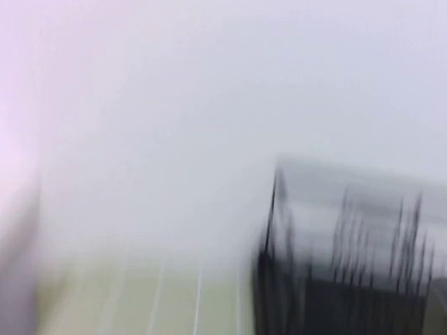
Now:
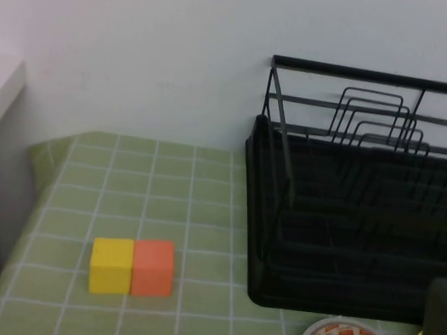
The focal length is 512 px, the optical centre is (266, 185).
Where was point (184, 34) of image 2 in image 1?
[190, 153]
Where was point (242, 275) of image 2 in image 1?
out of view
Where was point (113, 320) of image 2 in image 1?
out of view
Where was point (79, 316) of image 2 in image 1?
out of view
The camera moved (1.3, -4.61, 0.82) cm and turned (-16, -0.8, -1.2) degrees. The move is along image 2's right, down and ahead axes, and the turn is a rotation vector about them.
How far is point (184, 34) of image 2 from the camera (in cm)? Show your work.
Same point in image 1: (190, 153)
Lens distortion: small
Without the rotation = (190, 153) rotated by (16, 0.8, 1.2) degrees = (195, 1)
Parallax in y = 1 - 34 = -33 px
Pixels from centre = 1 - 185 = -184 px
Depth = (focal length * move down - pixels from centre * move ahead) / parallax = (512 * (-4.61) - (-184) * 0.82) / (-33) = (-2360.32 - (-150.88)) / (-33) = -2209.44 / (-33) = 67.0 cm
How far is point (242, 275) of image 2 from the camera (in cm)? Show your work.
Same point in image 1: out of view, so can't triangulate
Estimated depth ≈ 54.3 cm
